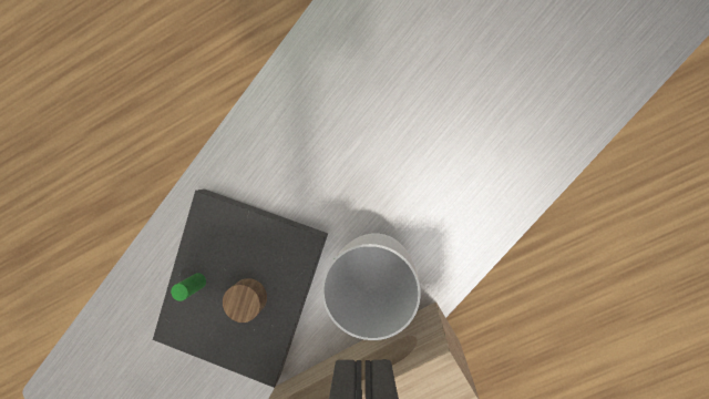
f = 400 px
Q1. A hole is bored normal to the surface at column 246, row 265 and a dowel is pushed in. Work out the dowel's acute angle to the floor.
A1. 90 degrees

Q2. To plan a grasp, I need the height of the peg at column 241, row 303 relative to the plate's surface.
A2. 16 millimeters

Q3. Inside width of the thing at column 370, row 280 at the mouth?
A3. 56 millimeters

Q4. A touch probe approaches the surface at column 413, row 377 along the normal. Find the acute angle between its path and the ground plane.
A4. 89 degrees

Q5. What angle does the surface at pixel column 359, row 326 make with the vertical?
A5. 1 degree

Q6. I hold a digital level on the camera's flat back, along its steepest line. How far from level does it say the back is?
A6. 8 degrees

